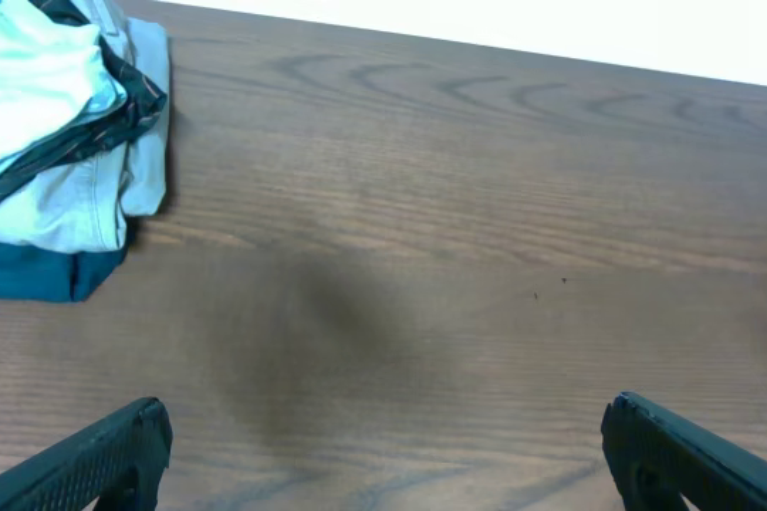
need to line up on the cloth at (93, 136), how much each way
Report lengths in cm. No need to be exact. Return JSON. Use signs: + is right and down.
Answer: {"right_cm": -22, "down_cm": 0}
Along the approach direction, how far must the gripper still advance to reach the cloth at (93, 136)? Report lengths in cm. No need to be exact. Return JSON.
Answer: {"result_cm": 27}
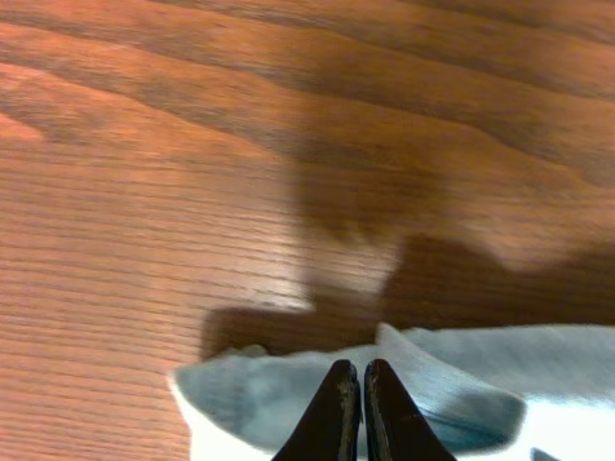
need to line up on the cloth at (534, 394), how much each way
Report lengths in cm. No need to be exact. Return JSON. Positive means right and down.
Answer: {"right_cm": 4, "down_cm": 1}
